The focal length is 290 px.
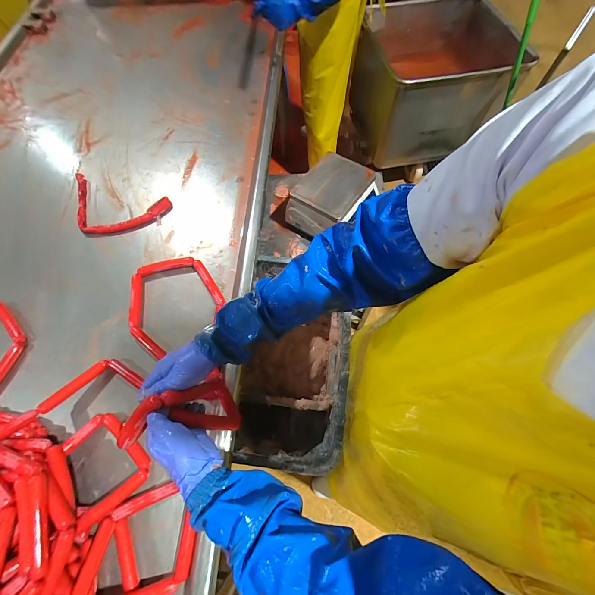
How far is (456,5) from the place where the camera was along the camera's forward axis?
1.577m

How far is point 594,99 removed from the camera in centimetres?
17.6

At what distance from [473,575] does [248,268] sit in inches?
25.81

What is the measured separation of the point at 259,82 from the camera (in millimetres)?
1134

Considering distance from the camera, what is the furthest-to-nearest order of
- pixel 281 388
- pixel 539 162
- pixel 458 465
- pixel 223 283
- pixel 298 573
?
pixel 281 388, pixel 223 283, pixel 298 573, pixel 458 465, pixel 539 162

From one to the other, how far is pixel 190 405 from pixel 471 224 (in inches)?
17.50

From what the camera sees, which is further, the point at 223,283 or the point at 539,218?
the point at 223,283

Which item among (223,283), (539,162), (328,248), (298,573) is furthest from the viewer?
(223,283)

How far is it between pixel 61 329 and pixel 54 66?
1.239m

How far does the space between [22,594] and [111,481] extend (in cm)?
16.3

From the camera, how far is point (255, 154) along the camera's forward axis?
893 millimetres

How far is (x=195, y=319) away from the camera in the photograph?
0.701m

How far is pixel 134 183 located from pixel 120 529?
86.0 cm

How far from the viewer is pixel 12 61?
1180 millimetres

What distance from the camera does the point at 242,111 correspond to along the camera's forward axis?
3.308 ft

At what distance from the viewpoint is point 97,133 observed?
99.5 cm

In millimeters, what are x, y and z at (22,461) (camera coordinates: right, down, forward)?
(-461, 275, 490)

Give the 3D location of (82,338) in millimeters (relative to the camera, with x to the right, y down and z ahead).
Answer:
(-519, 100, 707)

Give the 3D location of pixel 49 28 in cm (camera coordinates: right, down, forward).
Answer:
(-109.6, -119.0, 129.2)

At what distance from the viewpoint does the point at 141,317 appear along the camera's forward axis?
2.243 ft

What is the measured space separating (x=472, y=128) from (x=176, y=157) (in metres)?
1.434

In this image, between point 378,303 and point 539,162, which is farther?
point 378,303
